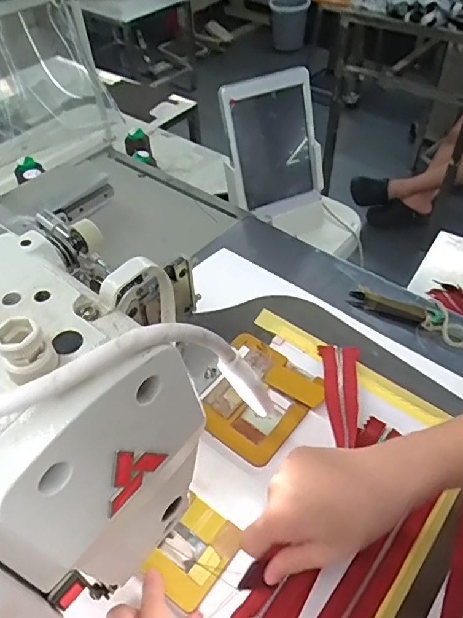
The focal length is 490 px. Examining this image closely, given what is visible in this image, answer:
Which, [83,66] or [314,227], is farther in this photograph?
[83,66]

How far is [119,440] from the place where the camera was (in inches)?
8.32

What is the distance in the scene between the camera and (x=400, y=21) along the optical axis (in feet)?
5.444

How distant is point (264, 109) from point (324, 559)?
64.4 cm

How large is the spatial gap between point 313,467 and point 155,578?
0.141 metres

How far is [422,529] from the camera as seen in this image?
1.293 ft

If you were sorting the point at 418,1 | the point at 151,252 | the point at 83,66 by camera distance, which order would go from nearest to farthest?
the point at 151,252 < the point at 83,66 < the point at 418,1

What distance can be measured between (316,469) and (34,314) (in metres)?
0.214

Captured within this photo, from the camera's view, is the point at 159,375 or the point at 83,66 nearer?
the point at 159,375

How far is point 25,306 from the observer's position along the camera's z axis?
222mm

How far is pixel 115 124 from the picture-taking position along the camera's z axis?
3.505ft

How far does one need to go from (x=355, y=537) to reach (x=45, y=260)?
9.80 inches

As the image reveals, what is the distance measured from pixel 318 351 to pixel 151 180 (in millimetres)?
423

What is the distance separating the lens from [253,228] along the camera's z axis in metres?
0.672

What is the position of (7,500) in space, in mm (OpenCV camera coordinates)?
(-80, 68, 176)

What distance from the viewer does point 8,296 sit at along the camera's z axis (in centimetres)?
22.7

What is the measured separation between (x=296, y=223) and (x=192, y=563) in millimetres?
596

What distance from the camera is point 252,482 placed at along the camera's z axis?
43.2 cm

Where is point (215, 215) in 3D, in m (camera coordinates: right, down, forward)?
(-0.023, -0.135, 0.715)

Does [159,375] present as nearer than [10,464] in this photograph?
No

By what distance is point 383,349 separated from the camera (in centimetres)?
52.6

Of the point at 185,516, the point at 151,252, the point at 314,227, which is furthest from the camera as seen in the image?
the point at 314,227

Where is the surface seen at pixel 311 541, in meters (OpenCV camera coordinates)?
(0.052, 0.152, 0.321)
